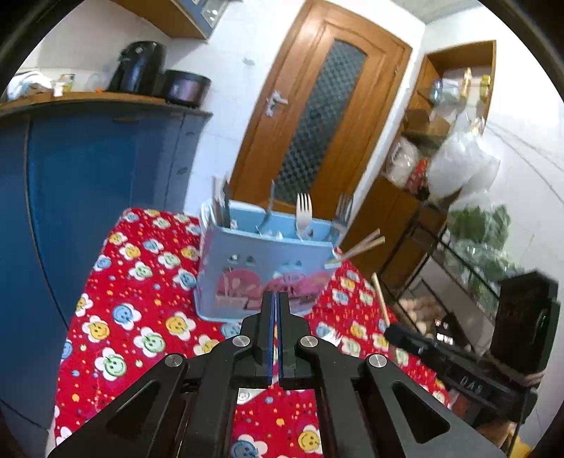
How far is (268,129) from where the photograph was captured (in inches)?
50.88

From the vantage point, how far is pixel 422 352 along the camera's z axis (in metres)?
0.132

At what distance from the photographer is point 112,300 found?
0.730ft

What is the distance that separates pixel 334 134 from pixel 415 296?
1147 millimetres

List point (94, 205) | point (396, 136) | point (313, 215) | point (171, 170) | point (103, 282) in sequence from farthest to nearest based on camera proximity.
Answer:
1. point (313, 215)
2. point (396, 136)
3. point (171, 170)
4. point (94, 205)
5. point (103, 282)

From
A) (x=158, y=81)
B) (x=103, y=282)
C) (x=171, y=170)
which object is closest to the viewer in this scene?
(x=103, y=282)

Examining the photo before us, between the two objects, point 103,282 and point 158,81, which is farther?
point 158,81

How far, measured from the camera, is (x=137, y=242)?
0.339m

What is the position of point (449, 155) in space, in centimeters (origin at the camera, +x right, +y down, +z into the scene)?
(63.2, -31.6, 56.8)

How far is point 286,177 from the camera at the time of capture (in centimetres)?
147.1

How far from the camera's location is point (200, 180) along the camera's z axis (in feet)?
4.823

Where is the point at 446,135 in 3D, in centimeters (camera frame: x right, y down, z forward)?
(98.1, -61.9, 86.6)

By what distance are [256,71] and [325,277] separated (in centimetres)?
142.6

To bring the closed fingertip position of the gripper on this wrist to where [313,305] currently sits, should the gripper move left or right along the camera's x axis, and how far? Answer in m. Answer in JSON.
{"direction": "right", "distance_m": 0.064}

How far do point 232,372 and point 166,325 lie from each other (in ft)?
0.725

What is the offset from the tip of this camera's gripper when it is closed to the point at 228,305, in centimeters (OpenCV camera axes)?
(-6.3, 4.7, 13.6)

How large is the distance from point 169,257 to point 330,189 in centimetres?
136.5

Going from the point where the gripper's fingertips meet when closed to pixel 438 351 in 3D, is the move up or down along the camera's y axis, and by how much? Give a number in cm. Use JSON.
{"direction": "down", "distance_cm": 4.9}

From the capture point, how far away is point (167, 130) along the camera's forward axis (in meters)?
0.799

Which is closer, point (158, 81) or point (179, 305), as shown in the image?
point (179, 305)

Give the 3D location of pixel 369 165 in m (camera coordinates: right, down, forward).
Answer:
(0.678, -0.557, 1.432)

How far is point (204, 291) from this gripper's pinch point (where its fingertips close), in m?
0.152

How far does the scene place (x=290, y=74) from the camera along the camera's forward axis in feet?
3.622

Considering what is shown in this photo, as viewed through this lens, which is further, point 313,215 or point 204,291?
point 313,215

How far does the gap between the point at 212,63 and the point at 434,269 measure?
67.02 inches

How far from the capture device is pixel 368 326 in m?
0.368

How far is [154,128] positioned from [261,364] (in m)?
0.912
